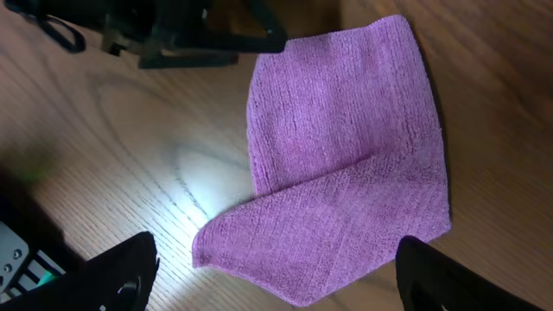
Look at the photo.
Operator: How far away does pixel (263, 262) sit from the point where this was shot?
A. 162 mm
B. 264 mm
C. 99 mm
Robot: B
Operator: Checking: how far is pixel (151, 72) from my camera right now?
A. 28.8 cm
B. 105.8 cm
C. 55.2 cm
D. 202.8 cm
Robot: A
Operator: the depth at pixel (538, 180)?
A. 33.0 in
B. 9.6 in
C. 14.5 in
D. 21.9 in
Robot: B
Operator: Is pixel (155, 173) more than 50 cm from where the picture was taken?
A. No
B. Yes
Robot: A
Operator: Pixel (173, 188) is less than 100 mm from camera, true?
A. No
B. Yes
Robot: A
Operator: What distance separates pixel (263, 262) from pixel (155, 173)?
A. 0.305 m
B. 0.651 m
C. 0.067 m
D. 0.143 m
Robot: D
